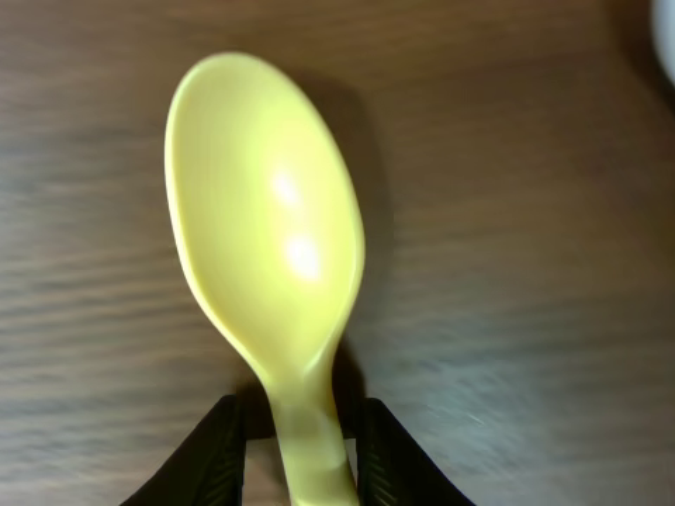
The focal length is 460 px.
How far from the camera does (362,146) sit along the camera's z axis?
8.8cm

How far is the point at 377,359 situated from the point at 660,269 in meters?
0.064

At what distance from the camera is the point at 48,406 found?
9.0cm

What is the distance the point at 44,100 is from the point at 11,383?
5.7cm

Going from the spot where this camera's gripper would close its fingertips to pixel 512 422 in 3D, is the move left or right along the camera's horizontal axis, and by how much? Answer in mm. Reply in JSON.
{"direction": "right", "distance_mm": 48}

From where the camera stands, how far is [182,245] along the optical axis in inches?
3.18

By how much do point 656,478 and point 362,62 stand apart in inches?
4.69

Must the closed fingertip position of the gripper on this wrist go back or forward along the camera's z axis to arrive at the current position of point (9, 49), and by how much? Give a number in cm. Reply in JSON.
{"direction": "back", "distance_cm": 1.9}

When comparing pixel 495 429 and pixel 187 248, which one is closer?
pixel 187 248

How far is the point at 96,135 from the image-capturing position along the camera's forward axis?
0.264 ft

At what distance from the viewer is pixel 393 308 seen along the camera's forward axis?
9.6cm

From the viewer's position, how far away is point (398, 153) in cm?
9.0

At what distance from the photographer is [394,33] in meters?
0.085

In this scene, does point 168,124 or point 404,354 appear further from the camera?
point 404,354

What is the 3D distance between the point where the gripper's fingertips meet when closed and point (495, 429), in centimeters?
4.6

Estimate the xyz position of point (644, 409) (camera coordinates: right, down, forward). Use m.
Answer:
(0.071, 0.036, 0.111)

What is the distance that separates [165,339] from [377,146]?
0.057 meters

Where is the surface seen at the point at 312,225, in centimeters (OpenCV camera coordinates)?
(-0.5, -0.5, 8.2)

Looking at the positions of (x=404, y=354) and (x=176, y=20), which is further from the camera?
(x=404, y=354)

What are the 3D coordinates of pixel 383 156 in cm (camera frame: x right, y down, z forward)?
(0.9, -1.9, 8.9)

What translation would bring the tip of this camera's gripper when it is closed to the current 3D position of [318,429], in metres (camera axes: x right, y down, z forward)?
(0.004, 0.000, -0.005)

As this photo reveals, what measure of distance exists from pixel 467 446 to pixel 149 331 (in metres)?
0.075

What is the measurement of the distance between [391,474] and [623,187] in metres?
0.076

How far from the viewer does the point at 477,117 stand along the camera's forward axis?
0.090m

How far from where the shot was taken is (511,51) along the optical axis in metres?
0.089
